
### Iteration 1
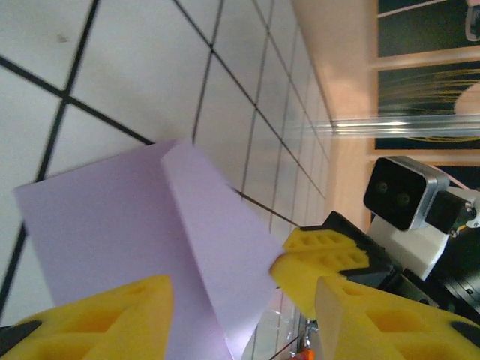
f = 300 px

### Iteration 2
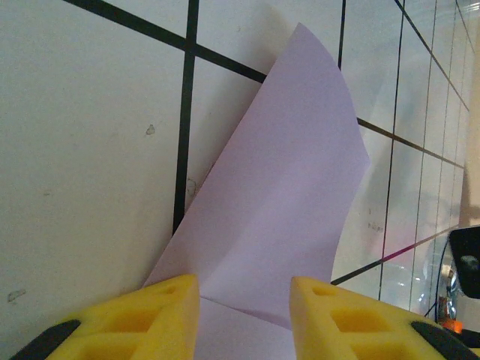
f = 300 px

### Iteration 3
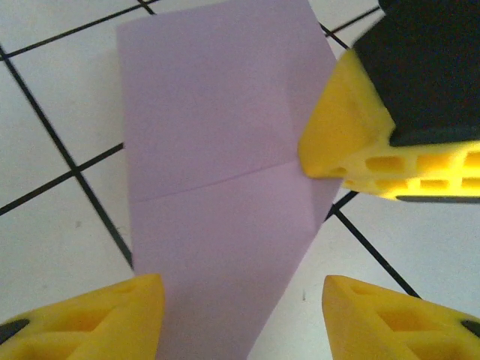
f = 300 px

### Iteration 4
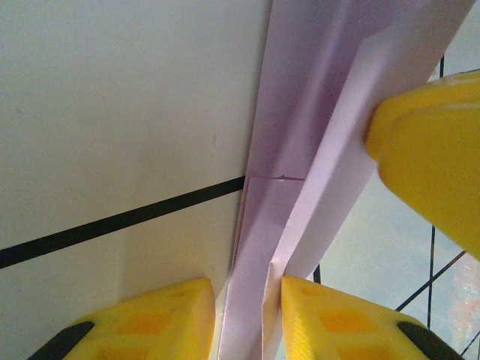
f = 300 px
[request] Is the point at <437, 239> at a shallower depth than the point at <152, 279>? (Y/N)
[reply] N
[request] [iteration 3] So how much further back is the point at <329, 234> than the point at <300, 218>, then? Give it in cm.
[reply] 4.9 centimeters
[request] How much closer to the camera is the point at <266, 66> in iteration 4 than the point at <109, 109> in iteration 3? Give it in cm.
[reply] 8.9 centimeters
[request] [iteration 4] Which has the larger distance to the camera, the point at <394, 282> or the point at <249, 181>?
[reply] the point at <394, 282>
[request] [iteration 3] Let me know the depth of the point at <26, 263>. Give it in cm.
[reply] 13.7 centimeters
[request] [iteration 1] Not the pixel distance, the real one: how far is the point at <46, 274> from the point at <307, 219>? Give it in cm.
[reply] 50.8 centimeters
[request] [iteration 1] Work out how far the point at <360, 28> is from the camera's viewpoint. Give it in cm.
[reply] 49.7 centimeters
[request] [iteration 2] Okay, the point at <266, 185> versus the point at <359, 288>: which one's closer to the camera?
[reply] the point at <266, 185>
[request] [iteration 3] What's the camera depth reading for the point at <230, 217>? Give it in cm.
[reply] 11.0 centimeters
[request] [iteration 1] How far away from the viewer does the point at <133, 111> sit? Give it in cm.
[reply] 17.1 centimeters
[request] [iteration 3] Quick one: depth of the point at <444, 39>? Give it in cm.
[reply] 7.2 centimeters
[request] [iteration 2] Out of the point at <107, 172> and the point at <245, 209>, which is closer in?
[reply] the point at <107, 172>
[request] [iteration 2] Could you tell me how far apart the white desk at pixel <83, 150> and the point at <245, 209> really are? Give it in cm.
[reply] 6.2 centimeters
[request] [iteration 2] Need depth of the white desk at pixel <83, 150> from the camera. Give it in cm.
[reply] 7.3 centimeters
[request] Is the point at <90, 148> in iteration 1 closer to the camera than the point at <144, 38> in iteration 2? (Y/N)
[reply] N
